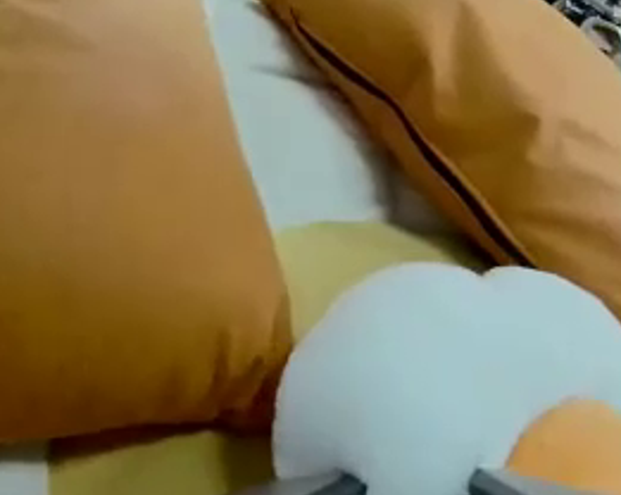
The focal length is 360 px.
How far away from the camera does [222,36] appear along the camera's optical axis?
0.343 metres

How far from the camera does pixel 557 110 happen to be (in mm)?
235

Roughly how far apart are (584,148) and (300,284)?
24.0cm

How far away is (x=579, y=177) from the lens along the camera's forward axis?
22.1 cm

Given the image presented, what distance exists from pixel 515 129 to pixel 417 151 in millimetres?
84

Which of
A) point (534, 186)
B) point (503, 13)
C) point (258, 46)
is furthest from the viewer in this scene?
point (258, 46)

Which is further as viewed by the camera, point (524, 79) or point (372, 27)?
point (372, 27)

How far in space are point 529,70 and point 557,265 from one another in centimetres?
16.6

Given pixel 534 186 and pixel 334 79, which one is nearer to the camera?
pixel 534 186

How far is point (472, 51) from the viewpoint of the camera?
0.260m

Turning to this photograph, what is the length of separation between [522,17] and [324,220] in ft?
0.893

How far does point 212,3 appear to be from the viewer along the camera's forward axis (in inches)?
13.77

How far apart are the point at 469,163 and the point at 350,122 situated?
13.2cm

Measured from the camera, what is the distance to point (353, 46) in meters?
0.307

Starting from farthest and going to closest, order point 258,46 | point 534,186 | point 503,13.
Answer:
point 258,46
point 503,13
point 534,186

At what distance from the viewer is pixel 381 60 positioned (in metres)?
0.295

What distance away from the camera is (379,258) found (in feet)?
0.913

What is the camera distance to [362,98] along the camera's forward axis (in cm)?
32.7

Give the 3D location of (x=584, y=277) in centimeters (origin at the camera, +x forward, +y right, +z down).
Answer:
(21.1, 19.6, 1.8)

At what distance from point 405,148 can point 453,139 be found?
0.160 feet

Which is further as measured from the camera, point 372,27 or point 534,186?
point 372,27

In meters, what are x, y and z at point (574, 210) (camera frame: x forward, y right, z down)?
(0.219, 0.191, -0.033)

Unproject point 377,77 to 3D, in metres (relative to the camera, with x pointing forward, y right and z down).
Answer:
(0.302, 0.052, -0.150)
